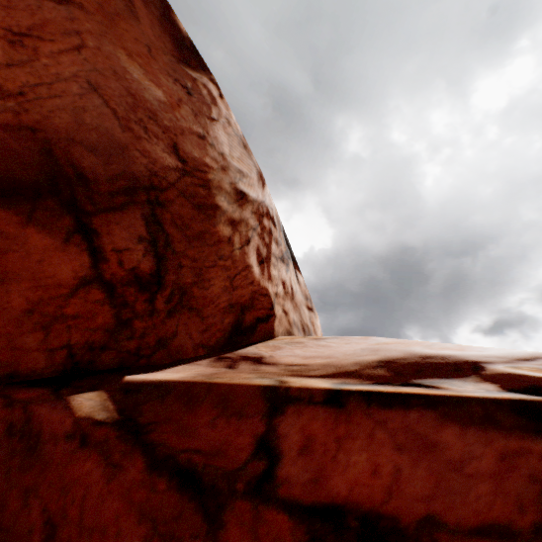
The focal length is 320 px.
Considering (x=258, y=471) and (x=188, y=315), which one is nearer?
(x=258, y=471)

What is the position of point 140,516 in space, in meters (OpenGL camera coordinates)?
(-1.23, -2.33, -2.93)

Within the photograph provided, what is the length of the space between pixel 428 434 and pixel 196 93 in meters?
7.96

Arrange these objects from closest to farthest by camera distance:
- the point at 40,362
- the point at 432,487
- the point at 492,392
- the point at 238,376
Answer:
1. the point at 432,487
2. the point at 492,392
3. the point at 238,376
4. the point at 40,362

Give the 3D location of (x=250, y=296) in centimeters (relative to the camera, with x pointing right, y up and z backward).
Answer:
(-46, -60, -727)

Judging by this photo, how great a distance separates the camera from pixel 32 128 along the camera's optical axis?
5010 millimetres

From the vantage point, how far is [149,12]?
784 centimetres

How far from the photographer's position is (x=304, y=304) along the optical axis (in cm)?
967

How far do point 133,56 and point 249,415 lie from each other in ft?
23.9

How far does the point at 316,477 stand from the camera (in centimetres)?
286

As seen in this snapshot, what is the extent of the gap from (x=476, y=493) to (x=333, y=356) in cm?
321

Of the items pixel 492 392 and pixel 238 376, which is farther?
pixel 238 376

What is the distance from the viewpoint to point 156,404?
421cm

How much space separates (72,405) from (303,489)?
3115 millimetres

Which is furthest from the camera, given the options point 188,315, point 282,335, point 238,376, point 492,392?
point 282,335

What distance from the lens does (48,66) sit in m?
5.55

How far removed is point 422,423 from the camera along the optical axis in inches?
115

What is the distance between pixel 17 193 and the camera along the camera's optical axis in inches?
182

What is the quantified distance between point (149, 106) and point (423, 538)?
24.3 feet

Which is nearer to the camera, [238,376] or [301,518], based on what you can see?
[301,518]

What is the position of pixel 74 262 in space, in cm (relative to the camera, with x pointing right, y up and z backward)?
(-305, 12, -500)

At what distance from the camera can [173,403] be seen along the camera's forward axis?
4.13 metres

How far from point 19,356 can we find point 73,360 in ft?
2.36
